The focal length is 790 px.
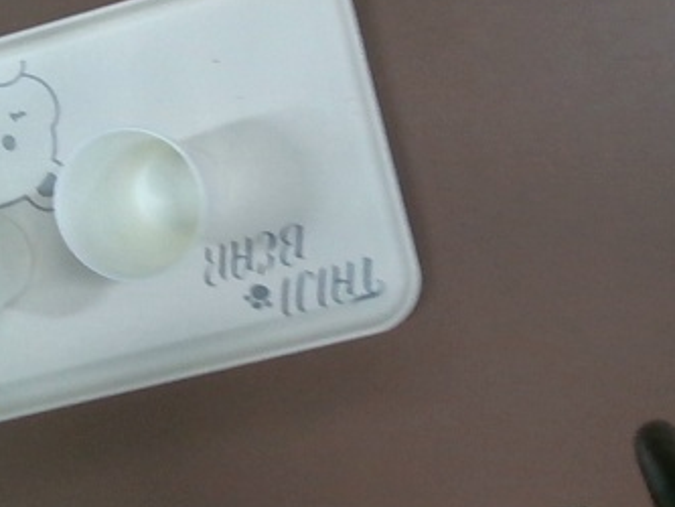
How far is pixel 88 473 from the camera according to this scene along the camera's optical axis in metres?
0.509

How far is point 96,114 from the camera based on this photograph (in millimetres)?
471

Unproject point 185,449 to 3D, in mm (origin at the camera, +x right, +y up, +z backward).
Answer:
(-95, -123, -499)

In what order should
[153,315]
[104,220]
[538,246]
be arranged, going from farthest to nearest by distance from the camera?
[153,315] → [538,246] → [104,220]

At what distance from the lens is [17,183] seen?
1.584 feet

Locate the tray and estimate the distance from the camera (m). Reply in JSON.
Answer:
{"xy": [307, 71], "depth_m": 0.453}

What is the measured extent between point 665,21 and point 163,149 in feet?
0.949

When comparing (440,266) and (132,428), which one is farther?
(132,428)

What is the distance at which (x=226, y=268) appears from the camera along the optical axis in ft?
1.562

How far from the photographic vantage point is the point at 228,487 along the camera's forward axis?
50.0 cm

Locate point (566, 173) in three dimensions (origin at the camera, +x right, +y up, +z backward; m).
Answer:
(0.132, 0.046, -0.447)

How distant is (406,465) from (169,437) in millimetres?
149

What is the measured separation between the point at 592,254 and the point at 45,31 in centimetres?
34.4

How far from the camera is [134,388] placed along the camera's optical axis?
49.5 cm

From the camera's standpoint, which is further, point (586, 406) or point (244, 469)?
point (244, 469)

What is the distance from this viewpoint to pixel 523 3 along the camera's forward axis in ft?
1.426

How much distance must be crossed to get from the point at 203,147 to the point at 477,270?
17.7cm

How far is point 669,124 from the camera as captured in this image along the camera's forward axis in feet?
1.432
